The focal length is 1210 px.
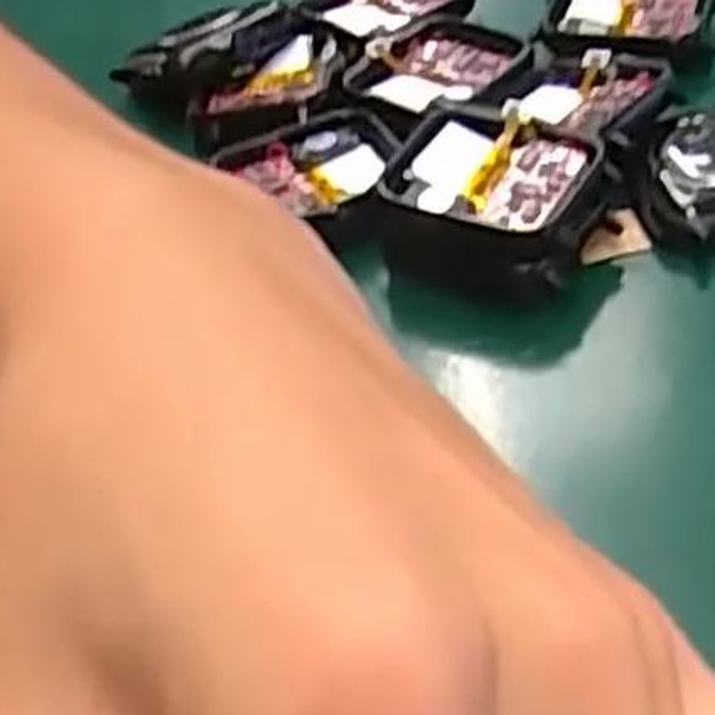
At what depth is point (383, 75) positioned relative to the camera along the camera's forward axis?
0.32m

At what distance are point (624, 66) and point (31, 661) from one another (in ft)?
0.70

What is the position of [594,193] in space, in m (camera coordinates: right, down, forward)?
(0.050, -0.035, 0.255)

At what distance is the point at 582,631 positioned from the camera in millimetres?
114

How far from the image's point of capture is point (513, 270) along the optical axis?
9.74 inches

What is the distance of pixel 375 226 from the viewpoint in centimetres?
25.9

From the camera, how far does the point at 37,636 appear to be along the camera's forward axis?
5.26 inches

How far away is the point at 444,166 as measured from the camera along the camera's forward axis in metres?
0.26

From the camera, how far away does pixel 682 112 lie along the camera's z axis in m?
0.28

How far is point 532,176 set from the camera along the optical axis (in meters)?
0.26

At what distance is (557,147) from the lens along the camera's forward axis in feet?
0.86

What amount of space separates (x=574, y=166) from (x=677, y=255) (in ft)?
0.10

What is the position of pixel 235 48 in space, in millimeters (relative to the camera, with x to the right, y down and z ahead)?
(-31, -80, 326)

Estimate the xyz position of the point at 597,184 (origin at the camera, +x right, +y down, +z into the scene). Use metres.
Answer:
(0.051, -0.037, 0.256)

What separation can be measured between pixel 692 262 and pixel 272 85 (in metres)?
0.12

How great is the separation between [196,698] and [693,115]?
0.21 m
